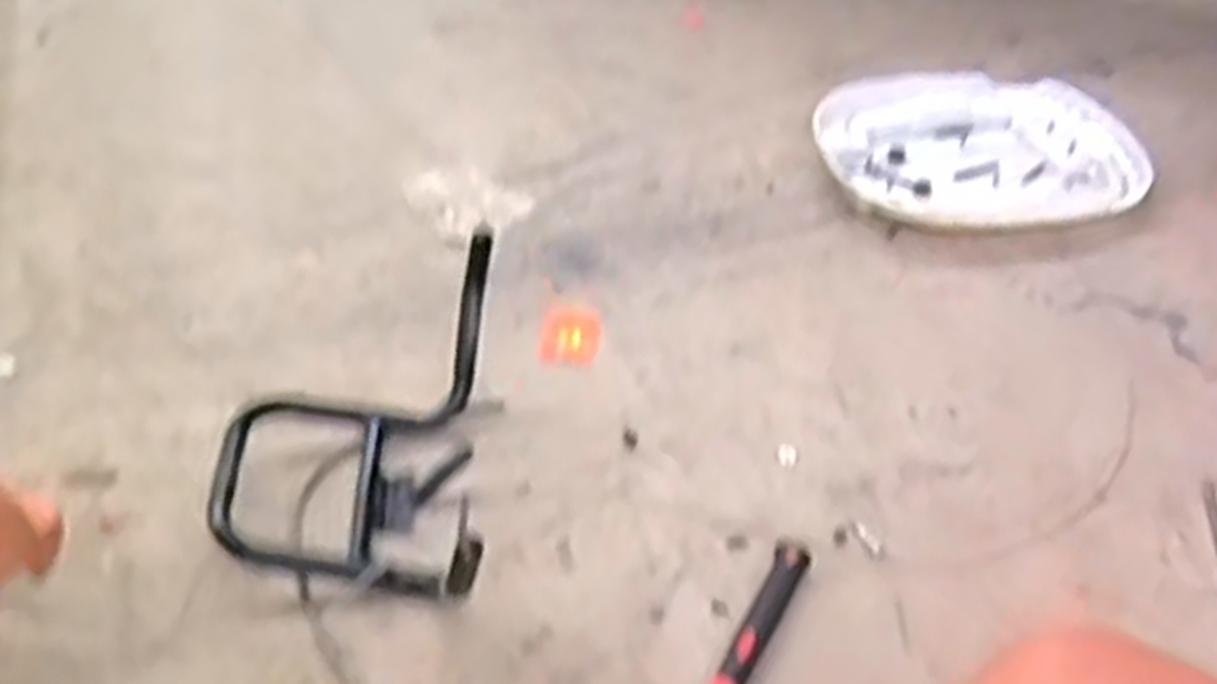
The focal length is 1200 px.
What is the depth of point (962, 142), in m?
1.332
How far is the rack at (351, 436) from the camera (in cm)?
91.8
